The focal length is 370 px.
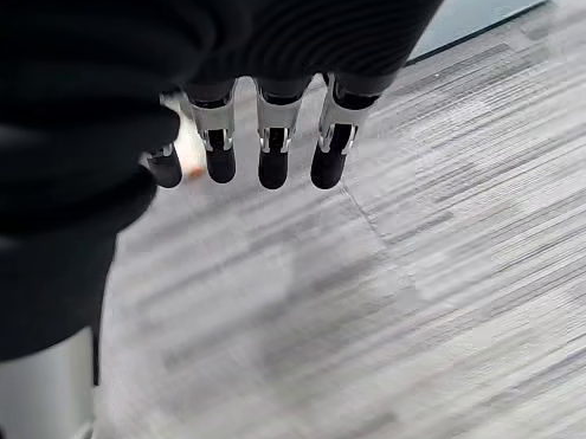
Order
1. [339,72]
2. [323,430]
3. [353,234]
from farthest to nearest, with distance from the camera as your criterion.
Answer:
1. [353,234]
2. [323,430]
3. [339,72]

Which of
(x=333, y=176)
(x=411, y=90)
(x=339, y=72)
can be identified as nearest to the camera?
(x=339, y=72)

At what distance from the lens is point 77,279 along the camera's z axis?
0.059m

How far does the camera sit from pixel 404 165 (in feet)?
2.399

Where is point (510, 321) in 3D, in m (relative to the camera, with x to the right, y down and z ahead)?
(0.314, 0.150, 0.588)

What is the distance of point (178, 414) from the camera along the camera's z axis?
1.886 ft

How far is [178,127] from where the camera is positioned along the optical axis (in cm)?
7.6

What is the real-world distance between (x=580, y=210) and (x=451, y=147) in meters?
0.219

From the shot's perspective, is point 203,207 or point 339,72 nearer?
point 339,72

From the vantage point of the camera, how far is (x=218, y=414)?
1.869ft

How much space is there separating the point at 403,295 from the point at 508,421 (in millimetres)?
206

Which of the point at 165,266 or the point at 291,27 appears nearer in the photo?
the point at 291,27

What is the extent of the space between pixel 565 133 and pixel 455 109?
18.3 cm

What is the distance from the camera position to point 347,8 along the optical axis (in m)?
0.071

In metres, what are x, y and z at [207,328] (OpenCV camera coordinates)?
(-0.148, 0.190, 0.631)

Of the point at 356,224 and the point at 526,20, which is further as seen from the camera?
the point at 526,20

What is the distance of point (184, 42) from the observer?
6.0 centimetres

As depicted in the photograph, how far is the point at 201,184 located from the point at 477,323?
0.544m

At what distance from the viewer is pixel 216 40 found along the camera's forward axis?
0.069m

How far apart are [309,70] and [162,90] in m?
0.040

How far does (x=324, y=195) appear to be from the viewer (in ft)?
2.355

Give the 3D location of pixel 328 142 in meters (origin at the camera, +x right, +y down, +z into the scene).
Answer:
(0.014, -0.032, 0.160)

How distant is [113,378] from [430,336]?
0.524 metres
